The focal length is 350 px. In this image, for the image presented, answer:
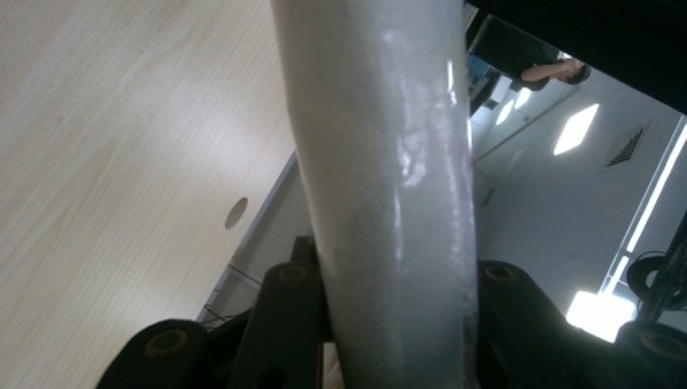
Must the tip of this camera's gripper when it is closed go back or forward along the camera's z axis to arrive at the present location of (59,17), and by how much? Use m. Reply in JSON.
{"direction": "forward", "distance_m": 0.043}

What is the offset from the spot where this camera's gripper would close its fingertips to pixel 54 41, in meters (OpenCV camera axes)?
(-0.139, -0.076, 0.046)

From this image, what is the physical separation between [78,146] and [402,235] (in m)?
0.21

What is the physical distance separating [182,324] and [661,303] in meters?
1.41

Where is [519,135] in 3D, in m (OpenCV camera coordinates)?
(1.653, -0.553, 3.285)

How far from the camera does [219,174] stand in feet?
1.26

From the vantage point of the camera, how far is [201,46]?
0.25 meters

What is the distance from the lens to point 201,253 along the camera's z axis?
0.45 metres

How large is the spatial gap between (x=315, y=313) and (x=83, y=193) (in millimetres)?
219

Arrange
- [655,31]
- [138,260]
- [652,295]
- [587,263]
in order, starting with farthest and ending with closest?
1. [587,263]
2. [652,295]
3. [655,31]
4. [138,260]

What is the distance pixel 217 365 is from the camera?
0.07m

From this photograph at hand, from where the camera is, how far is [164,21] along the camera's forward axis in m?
0.21

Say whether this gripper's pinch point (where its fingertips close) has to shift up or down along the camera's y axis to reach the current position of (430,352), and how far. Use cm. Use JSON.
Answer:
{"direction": "down", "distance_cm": 2.3}

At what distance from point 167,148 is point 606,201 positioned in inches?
106.42

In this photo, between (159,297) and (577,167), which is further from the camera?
(577,167)

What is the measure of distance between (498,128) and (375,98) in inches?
151.95

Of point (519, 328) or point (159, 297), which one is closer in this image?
point (519, 328)

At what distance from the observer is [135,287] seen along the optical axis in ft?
1.10

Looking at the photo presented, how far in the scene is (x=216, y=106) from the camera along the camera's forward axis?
311 mm

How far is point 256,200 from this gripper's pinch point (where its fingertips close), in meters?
0.46

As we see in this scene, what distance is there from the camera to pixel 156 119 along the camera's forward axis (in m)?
0.25

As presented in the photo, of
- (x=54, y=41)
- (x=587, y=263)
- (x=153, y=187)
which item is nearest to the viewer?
(x=54, y=41)

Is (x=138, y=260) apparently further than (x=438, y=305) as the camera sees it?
Yes

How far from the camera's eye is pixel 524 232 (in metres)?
2.76

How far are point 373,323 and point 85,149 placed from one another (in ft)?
0.70

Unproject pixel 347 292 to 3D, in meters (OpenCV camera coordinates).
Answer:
(0.001, 0.019, 0.067)

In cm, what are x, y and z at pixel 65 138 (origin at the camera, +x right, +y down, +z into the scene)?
(-14.9, -3.0, 18.8)
